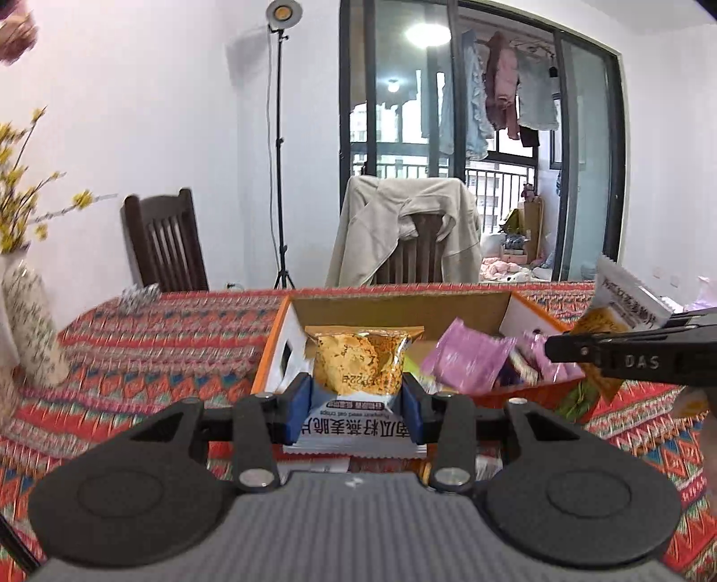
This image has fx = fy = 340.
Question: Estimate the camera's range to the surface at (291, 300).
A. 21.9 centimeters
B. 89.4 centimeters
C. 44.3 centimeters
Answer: C

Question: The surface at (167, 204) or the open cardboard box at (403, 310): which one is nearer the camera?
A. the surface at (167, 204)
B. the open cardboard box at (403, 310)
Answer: B

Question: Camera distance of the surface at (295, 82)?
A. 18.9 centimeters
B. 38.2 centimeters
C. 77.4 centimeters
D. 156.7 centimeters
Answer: D

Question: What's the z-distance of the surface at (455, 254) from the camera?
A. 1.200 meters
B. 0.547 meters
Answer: A

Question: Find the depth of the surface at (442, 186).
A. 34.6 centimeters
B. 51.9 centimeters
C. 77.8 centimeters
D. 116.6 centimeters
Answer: D

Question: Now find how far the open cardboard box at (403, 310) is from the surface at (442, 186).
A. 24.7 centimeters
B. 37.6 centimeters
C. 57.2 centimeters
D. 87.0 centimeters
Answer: D

